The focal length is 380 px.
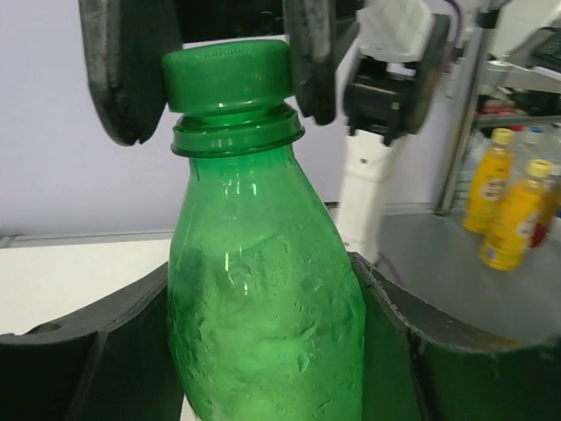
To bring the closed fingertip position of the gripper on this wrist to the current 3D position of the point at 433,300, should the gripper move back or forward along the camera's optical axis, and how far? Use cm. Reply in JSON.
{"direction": "forward", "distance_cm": 51.1}

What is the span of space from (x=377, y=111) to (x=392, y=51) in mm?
69

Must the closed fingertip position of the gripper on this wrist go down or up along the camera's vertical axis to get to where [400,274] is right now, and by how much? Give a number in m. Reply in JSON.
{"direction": "down", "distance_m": 0.103}

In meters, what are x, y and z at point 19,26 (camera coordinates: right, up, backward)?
(-0.437, 0.308, -0.641)

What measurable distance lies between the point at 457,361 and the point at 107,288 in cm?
77.4

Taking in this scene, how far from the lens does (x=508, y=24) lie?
0.644 meters

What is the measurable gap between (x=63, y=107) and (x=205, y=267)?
30.68 inches

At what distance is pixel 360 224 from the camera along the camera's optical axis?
49.7 cm

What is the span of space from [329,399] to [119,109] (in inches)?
3.26

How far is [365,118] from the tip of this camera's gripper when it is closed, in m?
0.339

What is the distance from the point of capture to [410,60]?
0.398m

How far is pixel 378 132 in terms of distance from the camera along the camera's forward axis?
0.444m

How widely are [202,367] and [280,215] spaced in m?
0.042

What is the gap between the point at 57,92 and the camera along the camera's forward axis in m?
0.709

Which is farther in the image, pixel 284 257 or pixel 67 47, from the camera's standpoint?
pixel 67 47

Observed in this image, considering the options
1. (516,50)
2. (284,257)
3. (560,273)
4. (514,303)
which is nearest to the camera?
(284,257)

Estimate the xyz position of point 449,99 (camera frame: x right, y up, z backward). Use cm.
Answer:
(32.6, 21.4, -72.5)

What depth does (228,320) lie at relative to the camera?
0.288 feet

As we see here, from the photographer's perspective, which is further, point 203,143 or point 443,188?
point 443,188

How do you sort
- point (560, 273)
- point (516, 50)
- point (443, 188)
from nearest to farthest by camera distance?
point (516, 50)
point (560, 273)
point (443, 188)

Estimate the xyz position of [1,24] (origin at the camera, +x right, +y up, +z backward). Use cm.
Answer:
(-46.5, 31.0, -63.7)

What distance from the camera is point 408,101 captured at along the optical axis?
410mm

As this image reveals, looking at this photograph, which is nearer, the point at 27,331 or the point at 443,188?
the point at 27,331

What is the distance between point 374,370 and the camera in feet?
0.311

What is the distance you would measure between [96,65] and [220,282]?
0.164 ft

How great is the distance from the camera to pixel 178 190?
848 mm

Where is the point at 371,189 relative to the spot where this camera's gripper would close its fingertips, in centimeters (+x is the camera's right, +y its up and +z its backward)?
(11.6, 4.5, -32.2)
